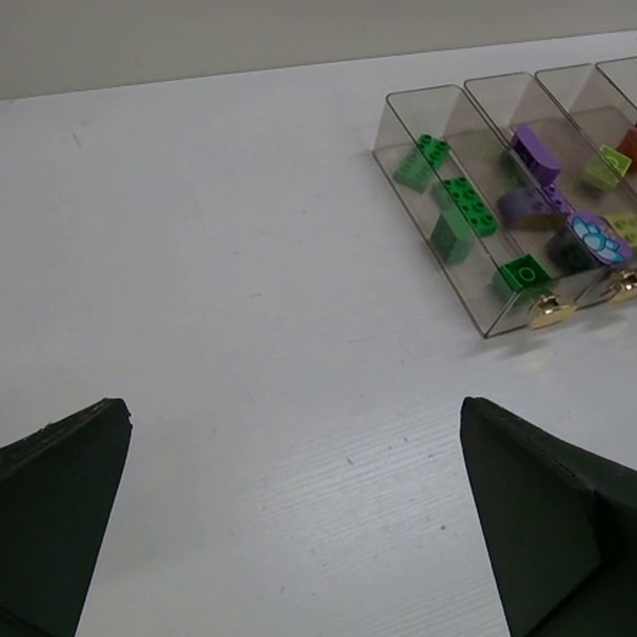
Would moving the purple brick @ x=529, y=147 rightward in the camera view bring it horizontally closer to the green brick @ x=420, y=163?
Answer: no
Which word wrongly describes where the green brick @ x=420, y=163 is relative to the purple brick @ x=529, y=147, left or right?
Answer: right
